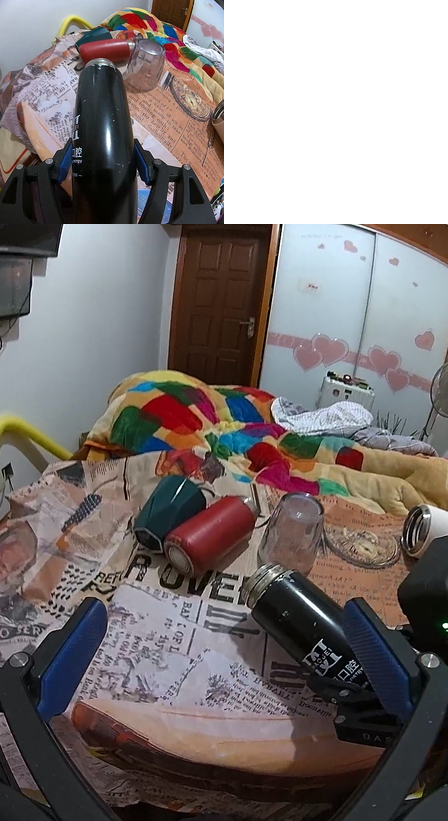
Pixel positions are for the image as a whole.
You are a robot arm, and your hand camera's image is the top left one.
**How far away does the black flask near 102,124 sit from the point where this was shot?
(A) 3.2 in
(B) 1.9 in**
A

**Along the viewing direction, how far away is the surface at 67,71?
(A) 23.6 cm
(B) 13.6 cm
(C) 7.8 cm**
A

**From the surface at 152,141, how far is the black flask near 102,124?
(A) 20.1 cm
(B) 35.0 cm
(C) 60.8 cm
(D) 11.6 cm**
D

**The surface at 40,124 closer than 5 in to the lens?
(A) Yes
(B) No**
B

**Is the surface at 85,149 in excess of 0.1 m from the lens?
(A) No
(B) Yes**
A

